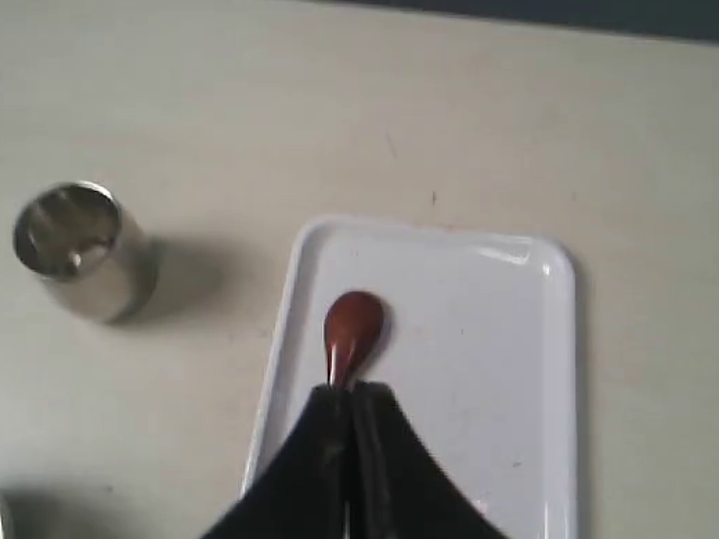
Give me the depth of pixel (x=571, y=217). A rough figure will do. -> Roughly 0.50 metres from the viewpoint.
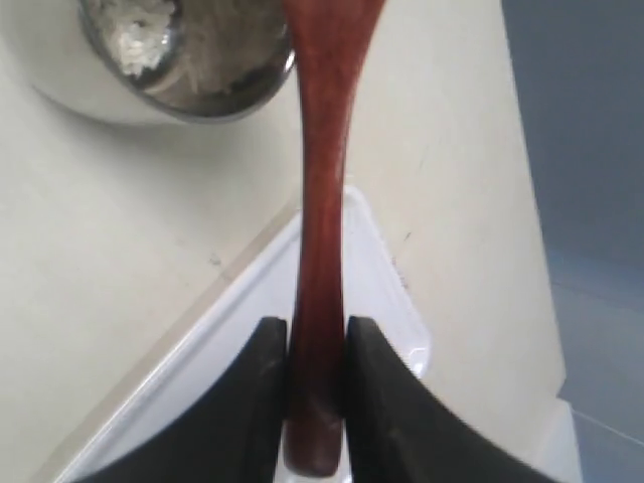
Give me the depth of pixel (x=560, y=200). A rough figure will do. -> Roughly 0.79 metres from the viewpoint.
